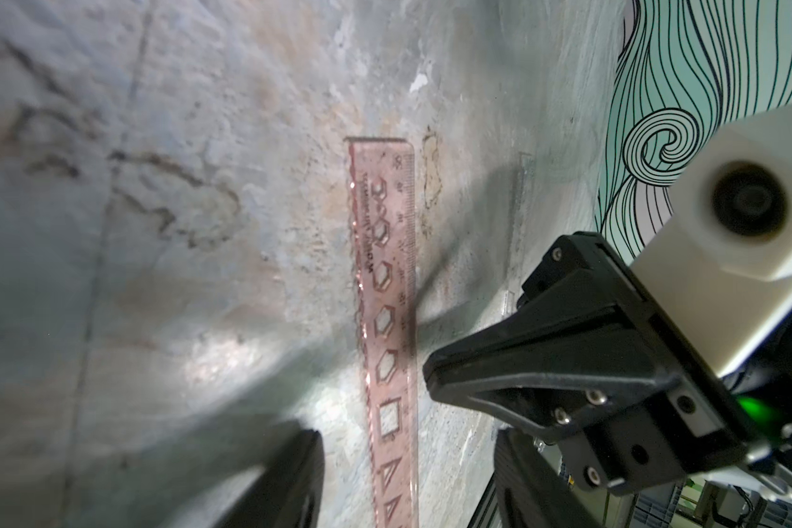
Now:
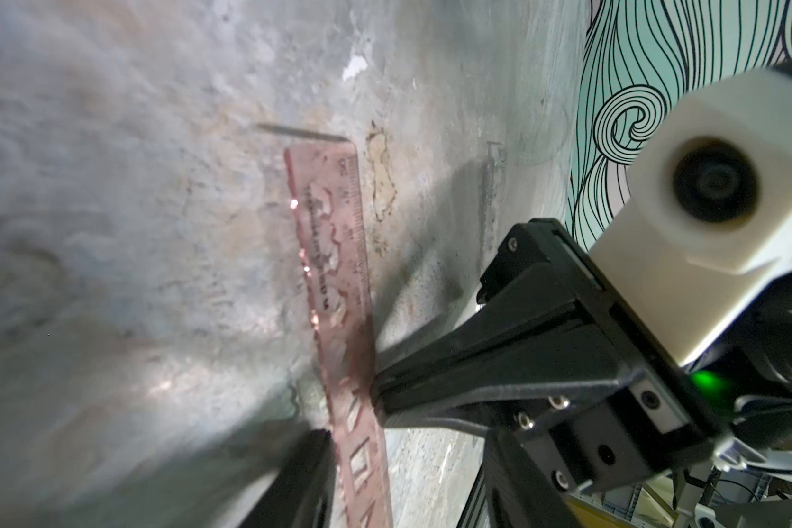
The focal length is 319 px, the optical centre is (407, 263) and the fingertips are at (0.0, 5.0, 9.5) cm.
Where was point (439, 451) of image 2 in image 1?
[461, 432]
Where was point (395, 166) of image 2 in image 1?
[442, 164]
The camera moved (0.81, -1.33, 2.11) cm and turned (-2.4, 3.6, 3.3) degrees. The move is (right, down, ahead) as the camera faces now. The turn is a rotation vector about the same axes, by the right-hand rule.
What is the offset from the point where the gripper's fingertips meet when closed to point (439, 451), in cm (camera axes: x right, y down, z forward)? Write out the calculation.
In image 1: (461, 432)
Lens distortion: small
Corrected for the turn = (461, 432) rotated by (2.4, -3.6, -3.3) degrees = (449, 411)
Shift in y = 411 - 451 = -40 px
Pixels from centre = 411 - 263 = 148 px
Depth = (focal length · move down - pixels from centre · move ahead) / shift = (319 · (-1.33) - 148 · 2.11) / (-40) = (-424.27 - 312.28) / (-40) = -736.55 / (-40) = 18.4 cm
Right of the camera ≈ 1.8 cm
Down from the camera ≈ 10.1 cm
Offset = (right, down, depth) - fingertips = (1.8, 10.1, 18.4) - (0.0, 5.0, 9.5) = (1.8, 5.1, 8.9) cm
Between the fingers? no
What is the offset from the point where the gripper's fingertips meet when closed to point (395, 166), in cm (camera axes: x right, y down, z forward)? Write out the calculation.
In image 1: (442, 164)
Lens distortion: small
Corrected for the turn = (442, 164) rotated by (2.4, -3.6, -3.3) degrees = (416, 148)
Shift in x = 416 - 395 = 21 px
Pixels from centre = 416 - 407 = 9 px
Depth = (focal length · move right - pixels from centre · move ahead) / shift = (319 · 0.81 - 9 · 2.11) / 21 = (258.39 - 18.99) / 21 = 239.4 / 21 = 11.4 cm
Right of the camera ≈ -0.4 cm
Down from the camera ≈ -3.2 cm
Offset = (right, down, depth) - fingertips = (-0.4, -3.2, 11.4) - (0.0, 5.0, 9.5) = (-0.4, -8.2, 1.9) cm
Between the fingers? no
